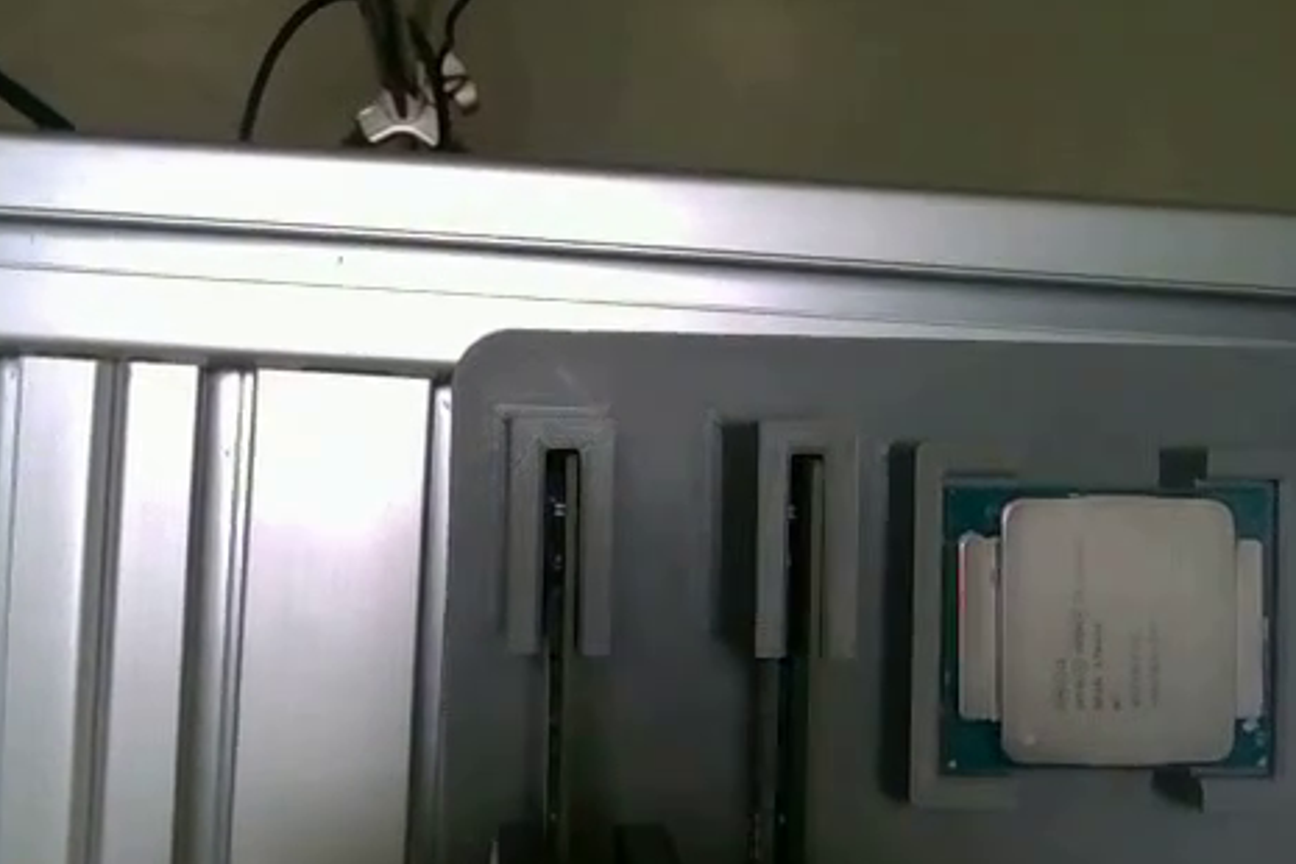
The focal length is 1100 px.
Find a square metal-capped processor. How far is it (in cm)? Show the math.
Pixel: (1116, 581)
Endpoints: (1117, 497), (1117, 765)
Apparent size = 765 − 497 = 268 px
Actual size ≈ 4.2 cm
Depth = focal length × actual size / apparent size = 1100 × 4.2 / 268 = 17.2 cm
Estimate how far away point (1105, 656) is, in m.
0.17
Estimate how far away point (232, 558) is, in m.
0.19
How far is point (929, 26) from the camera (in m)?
1.08
